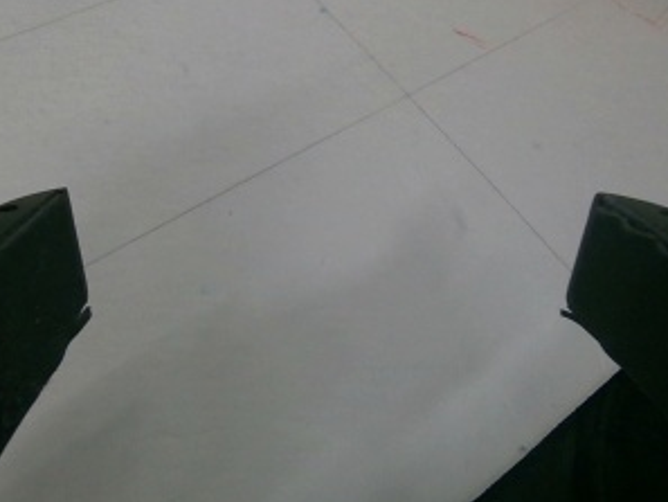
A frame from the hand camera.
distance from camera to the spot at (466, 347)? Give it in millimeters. 140 mm
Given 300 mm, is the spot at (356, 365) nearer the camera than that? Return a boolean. True
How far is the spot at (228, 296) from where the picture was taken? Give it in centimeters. 13.5 cm
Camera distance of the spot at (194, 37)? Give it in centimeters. 17.3 cm
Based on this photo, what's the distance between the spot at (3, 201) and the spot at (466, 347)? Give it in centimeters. 14.0 cm
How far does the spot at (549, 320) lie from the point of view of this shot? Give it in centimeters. 14.8 cm
